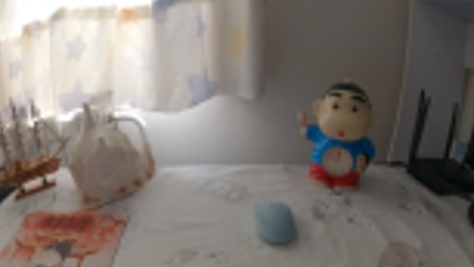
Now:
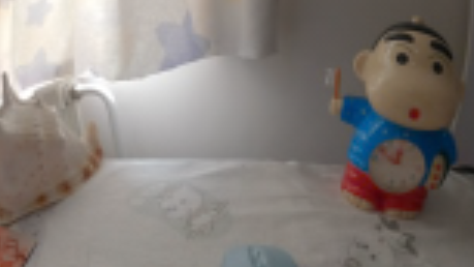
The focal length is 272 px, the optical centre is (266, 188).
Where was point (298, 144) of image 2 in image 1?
[280, 155]
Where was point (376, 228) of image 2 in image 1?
[328, 194]
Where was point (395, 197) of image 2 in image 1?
[338, 178]
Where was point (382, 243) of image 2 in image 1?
[331, 201]
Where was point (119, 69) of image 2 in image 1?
[155, 104]
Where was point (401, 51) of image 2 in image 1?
[335, 102]
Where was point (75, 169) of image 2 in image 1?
[142, 171]
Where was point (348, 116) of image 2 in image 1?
[310, 136]
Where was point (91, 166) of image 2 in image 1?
[150, 170]
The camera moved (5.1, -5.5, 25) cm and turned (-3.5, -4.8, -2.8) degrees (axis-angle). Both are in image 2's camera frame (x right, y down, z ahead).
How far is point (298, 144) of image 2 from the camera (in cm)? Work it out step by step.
In image 1: (280, 155)
Lens distortion: small
Without the rotation = (280, 155) rotated by (3.5, 4.8, 2.8) degrees = (305, 139)
Parallax in x = 305 - 298 = 7 px, too small to triangulate
Depth ≈ 62.8 cm
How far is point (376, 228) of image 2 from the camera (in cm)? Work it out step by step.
In image 1: (328, 194)
Lens distortion: too large to triangulate
Depth ≈ 27.7 cm
